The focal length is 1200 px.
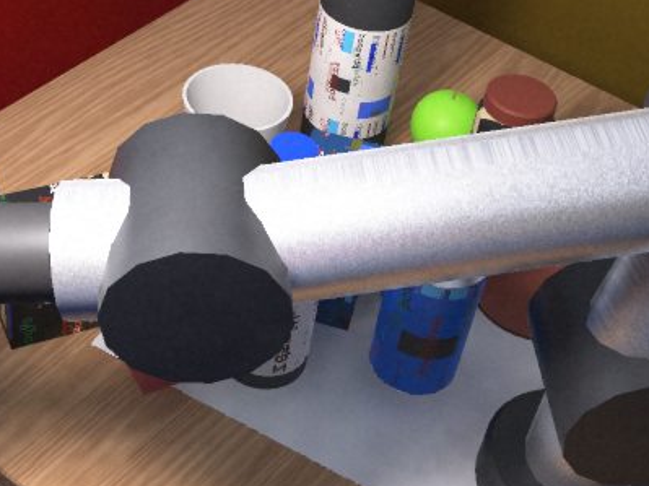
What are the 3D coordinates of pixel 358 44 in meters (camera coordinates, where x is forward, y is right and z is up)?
(0.960, 0.027, 0.159)

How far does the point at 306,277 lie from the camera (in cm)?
60.6

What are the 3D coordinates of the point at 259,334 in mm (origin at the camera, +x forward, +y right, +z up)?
(606, -33, -46)

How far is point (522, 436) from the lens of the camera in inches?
32.45

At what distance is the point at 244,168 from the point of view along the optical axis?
2.033 feet

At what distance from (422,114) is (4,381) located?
43.4cm

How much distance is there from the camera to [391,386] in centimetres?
87.8

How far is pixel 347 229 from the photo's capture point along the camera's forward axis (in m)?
0.598

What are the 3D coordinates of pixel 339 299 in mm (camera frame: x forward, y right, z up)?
(898, 11, -43)

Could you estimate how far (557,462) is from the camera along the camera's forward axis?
777mm

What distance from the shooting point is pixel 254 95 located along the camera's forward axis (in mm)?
1018

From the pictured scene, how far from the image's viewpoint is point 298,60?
45.98 inches

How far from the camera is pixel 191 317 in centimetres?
59.4
